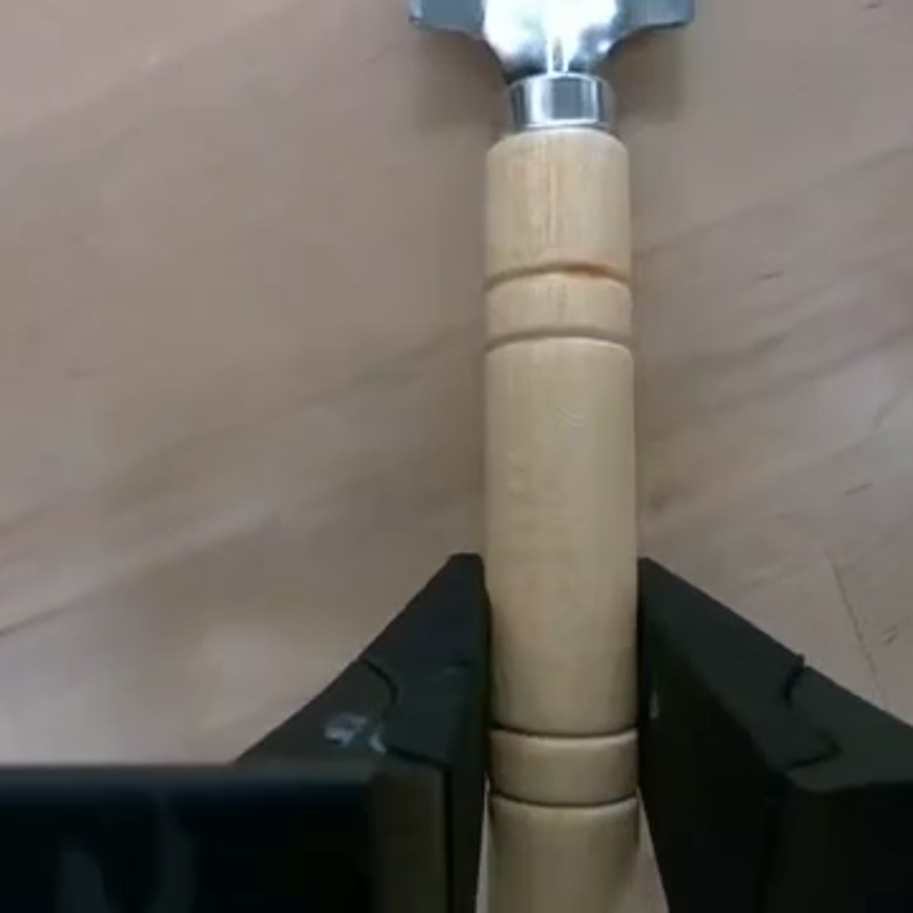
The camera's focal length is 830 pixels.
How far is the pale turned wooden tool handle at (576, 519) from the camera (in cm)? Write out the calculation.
Actual size ≈ 1.6 cm
Edges: (487, 520), (635, 519)
Apparent size = √((635 − 487)² + (520 − 519)²) = 148 px
Depth = focal length × actual size ÷ apparent size = 830 × 1.6 ÷ 148 = 9.0 cm
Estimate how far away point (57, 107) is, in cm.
11.1
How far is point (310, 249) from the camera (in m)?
0.112
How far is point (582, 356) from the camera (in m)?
0.089
